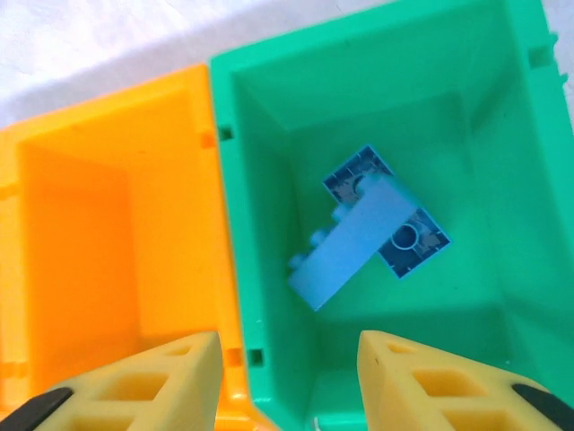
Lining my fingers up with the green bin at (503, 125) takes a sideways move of 8.6 cm to the right.
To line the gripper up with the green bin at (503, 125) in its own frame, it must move 4.4 cm up.
